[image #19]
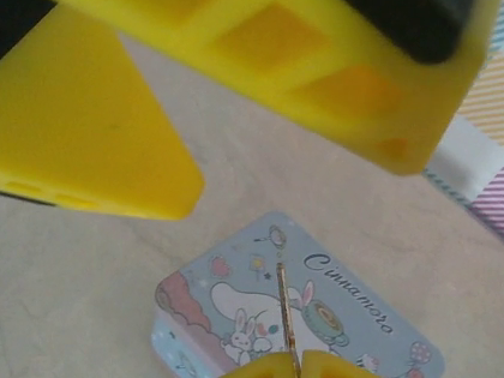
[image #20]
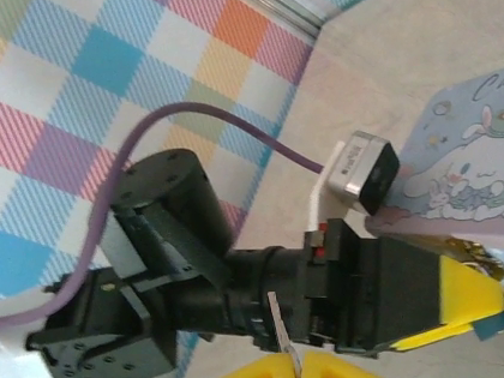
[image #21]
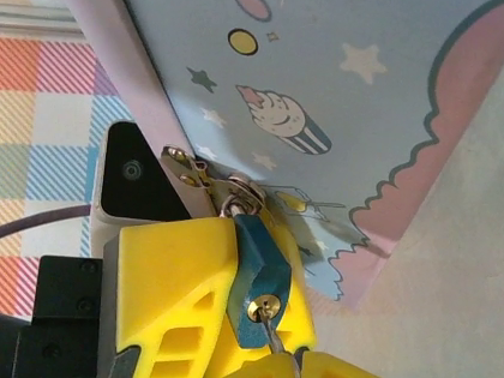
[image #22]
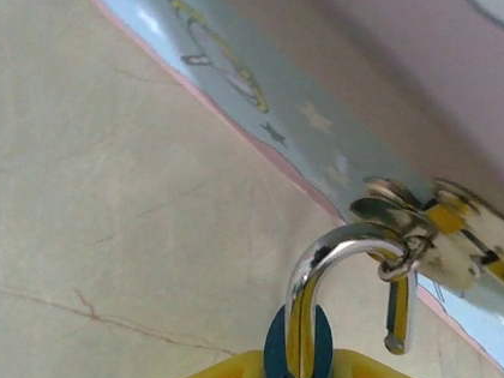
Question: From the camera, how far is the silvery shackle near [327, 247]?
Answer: Approximately 0.074 metres

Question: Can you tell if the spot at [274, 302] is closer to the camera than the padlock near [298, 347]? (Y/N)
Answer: N

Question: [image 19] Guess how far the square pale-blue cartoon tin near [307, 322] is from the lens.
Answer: Approximately 0.316 metres

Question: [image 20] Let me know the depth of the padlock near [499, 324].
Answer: Approximately 0.233 metres

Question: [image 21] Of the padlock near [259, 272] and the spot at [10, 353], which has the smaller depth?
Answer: The padlock near [259, 272]

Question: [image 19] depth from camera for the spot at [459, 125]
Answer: Approximately 0.578 metres

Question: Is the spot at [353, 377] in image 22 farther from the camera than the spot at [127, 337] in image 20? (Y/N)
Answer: N

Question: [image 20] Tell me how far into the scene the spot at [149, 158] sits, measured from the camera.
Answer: Approximately 0.294 metres

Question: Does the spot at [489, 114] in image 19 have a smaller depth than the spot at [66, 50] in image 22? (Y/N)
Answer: N

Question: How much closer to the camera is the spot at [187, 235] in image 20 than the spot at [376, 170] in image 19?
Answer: 0.314 metres

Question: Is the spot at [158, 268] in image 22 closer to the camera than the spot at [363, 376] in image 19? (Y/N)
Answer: N

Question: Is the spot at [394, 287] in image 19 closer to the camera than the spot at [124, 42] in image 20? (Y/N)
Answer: Y

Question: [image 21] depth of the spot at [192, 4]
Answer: Approximately 0.075 metres

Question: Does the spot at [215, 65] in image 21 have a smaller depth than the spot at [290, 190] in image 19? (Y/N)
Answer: Y

